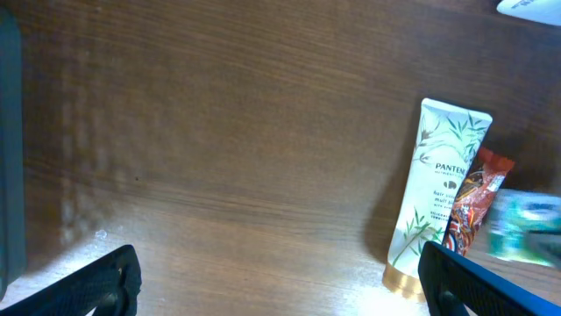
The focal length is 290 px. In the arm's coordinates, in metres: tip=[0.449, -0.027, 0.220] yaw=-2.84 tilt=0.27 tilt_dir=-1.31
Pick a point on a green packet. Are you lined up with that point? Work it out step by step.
Green packet: pixel (522, 211)
Spot straight below the gripper: (278, 149)
Gap right in the picture ≈ 0.263 m
Gap up in the picture ≈ -0.058 m
Picture right, in the arm's axes = (cos(yaw), sin(yaw)) = (cos(-2.84), sin(-2.84)) = (-0.955, -0.297)
Picture up, in the arm's axes = (-sin(yaw), cos(yaw)) = (0.297, -0.955)
Move = gap right × picture right + gap up × picture up = 0.263 × (-0.955, -0.297) + (-0.058) × (0.297, -0.955) = (-0.268, -0.023) m
Target = tip + move = (0.449, -0.027) + (-0.268, -0.023) = (0.181, -0.050) m
Length of the move = √((-0.268)² + (-0.023)²) = 0.269 m
Lined up (within 0.02 m)? 0.269 ≥ 0.02, so no
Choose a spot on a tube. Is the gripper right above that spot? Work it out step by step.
Tube: pixel (452, 126)
Spot straight below the gripper: (278, 149)
Gap right in the picture ≈ 0.182 m
Gap up in the picture ≈ 0.030 m
Picture right, in the arm's axes = (cos(yaw), sin(yaw)) = (cos(-2.84), sin(-2.84)) = (-0.955, -0.297)
Picture up, in the arm's axes = (-sin(yaw), cos(yaw)) = (0.297, -0.955)
Move = gap right × picture right + gap up × picture up = 0.182 × (-0.955, -0.297) + 0.030 × (0.297, -0.955) = (-0.165, -0.083) m
Target = tip + move = (0.449, -0.027) + (-0.165, -0.083) = (0.284, -0.110) m
Length of the move = √((-0.165)² + (-0.083)²) = 0.185 m
Lined up (within 0.02 m)? 0.185 ≥ 0.02, so no
